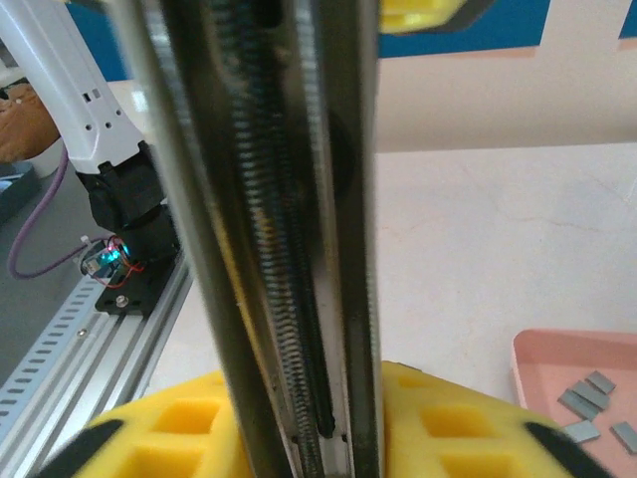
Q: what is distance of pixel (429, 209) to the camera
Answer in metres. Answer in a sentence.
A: The estimated depth of pixel (429, 209) from the camera is 0.523 m.
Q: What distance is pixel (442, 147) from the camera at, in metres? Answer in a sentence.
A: The distance between the lens and pixel (442, 147) is 0.715 m.
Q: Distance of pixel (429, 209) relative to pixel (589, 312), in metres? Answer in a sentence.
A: The real-world distance between pixel (589, 312) and pixel (429, 209) is approximately 0.216 m.
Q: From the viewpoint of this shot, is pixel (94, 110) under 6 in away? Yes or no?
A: No.
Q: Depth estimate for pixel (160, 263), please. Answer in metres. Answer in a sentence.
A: Pixel (160, 263) sits 0.482 m from the camera.
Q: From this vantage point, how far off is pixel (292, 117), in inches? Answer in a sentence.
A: The camera sees pixel (292, 117) at a depth of 1.9 in.
